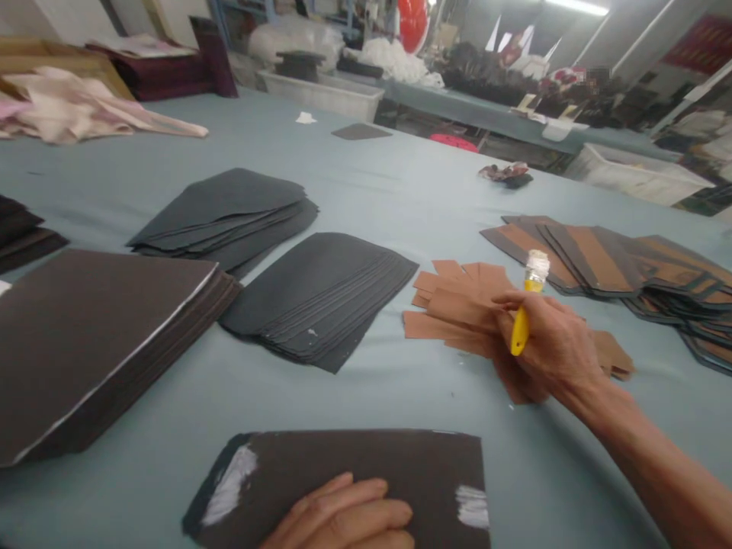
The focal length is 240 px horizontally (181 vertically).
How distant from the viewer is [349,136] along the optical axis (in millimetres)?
772

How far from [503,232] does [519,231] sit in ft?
0.11

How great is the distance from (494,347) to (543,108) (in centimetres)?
280.6

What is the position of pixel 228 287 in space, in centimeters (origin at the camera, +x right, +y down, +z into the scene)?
(-15.7, 2.0, 29.7)

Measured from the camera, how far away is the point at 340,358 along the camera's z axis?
0.861 ft

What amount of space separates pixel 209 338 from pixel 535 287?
1.190 feet

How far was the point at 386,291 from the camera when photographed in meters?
0.32

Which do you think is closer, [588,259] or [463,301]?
[463,301]

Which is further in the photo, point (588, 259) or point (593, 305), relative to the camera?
point (588, 259)

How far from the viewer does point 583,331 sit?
21.8cm

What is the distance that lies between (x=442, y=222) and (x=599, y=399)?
0.42m

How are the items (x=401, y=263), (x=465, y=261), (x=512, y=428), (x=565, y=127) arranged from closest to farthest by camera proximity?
(x=512, y=428) → (x=401, y=263) → (x=465, y=261) → (x=565, y=127)

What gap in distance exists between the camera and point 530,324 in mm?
233

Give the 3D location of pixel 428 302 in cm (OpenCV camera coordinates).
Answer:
(8.6, 5.0, 31.9)

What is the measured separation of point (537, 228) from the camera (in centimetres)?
49.3

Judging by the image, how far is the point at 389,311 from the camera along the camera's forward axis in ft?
1.04

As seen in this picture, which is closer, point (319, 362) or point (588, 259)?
point (319, 362)

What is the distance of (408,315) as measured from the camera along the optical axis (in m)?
0.31

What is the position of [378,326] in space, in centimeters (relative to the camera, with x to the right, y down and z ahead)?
(1.7, 8.6, 30.0)

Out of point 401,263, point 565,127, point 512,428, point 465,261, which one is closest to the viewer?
point 512,428

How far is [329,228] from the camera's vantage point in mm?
425

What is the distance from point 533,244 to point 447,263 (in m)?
0.21

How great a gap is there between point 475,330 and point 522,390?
0.320 feet
